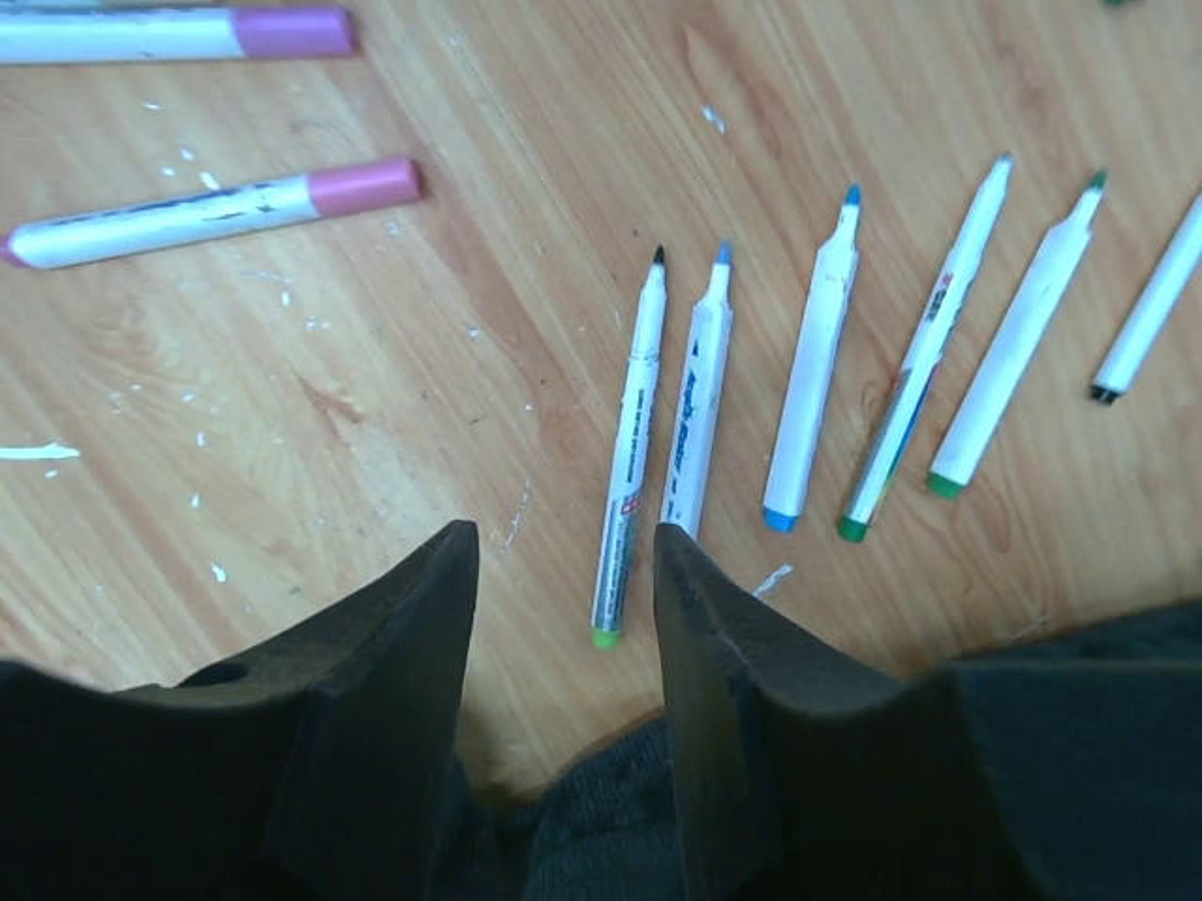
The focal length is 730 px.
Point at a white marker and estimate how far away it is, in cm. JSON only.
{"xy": [1062, 248], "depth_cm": 22.7}
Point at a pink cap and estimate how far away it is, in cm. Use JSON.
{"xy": [293, 32], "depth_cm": 20.1}
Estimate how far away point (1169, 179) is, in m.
0.232
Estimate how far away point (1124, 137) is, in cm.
22.8
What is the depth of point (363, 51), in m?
0.211
